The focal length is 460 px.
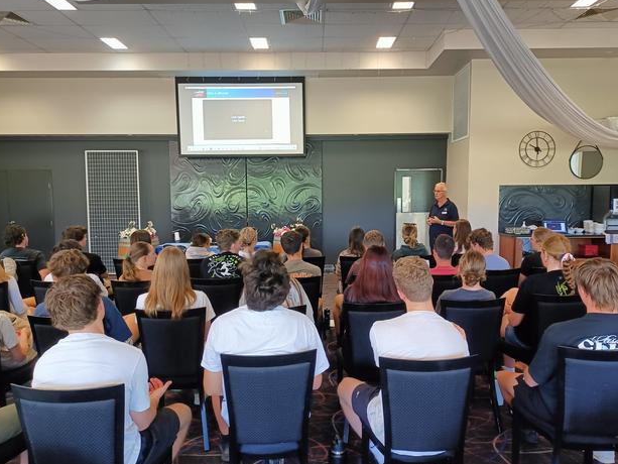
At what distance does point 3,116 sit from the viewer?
857 cm

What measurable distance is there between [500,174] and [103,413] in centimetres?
724

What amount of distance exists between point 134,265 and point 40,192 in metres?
6.74

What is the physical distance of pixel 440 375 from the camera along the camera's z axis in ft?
6.03

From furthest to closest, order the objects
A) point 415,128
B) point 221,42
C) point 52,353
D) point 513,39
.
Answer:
1. point 415,128
2. point 221,42
3. point 513,39
4. point 52,353

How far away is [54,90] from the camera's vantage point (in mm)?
8530

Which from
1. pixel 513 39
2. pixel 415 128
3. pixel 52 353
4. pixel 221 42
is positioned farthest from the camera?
pixel 415 128

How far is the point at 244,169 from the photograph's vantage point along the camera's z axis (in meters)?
8.89

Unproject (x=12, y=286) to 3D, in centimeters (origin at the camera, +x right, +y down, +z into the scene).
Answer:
(-213, 40, 336)

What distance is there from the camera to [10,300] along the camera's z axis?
11.0 feet

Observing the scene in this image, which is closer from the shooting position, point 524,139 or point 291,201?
point 524,139

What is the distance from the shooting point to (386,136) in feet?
29.3

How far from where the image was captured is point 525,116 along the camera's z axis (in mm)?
7485

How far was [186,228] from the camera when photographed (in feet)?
29.5

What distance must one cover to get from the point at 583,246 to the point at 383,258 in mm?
5746

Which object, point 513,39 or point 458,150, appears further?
point 458,150

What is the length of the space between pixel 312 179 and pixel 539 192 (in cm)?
409

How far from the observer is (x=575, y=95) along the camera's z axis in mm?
7453

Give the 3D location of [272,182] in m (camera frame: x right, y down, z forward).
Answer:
(-0.70, -0.96, 8.93)

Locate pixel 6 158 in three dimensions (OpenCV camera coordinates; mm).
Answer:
(-5921, -1432, 9150)

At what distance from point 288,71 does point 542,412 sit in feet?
22.8

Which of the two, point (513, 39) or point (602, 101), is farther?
point (602, 101)

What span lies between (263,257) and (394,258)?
2916 mm
